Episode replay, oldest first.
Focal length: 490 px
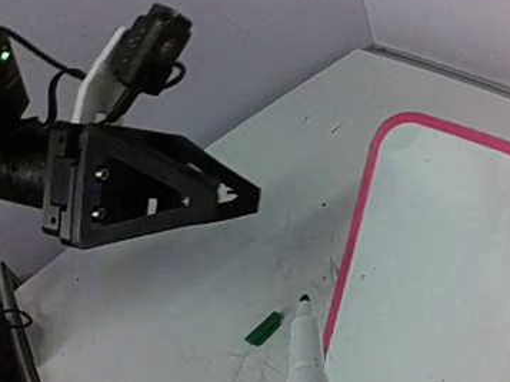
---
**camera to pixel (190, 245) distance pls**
Depth: 24.5 inches.

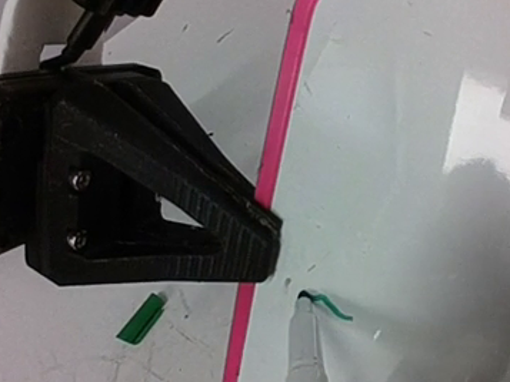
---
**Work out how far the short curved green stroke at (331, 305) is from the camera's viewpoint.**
Approximately 5.4 inches.

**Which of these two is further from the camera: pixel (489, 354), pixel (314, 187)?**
It's pixel (314, 187).

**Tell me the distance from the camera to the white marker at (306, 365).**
Maybe 4.3 inches.

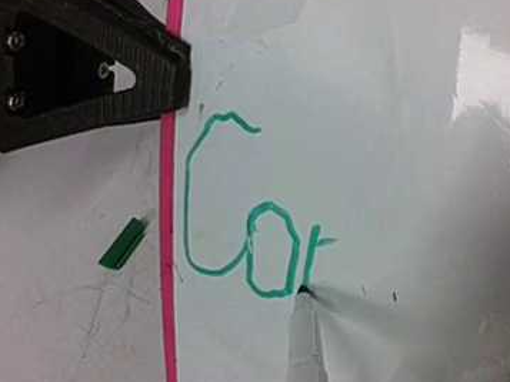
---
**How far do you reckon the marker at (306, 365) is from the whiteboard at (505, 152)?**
It's about 2.7 inches.

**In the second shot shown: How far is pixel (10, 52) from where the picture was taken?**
Roughly 5.9 inches.

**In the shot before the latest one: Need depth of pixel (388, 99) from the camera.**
About 4.5 inches from the camera.

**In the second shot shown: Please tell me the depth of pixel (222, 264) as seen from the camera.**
Pixel (222, 264) sits about 5.8 inches away.

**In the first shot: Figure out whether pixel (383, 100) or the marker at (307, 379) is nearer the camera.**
It looks like the marker at (307, 379) is nearer.

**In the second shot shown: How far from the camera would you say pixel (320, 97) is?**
Close to 4.9 inches.

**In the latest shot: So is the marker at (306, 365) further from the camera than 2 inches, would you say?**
yes

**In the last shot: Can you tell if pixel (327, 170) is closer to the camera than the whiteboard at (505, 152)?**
no

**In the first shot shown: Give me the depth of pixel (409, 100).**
Looks like 27.2 inches.

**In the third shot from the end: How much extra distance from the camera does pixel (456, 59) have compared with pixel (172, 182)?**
My estimate is 19.0 inches.

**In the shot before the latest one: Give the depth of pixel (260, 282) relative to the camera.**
I'd say 5.9 inches.

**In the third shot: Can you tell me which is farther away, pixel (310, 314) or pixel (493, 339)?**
Farther: pixel (310, 314)

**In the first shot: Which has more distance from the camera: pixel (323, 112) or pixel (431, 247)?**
Pixel (323, 112) is more distant.

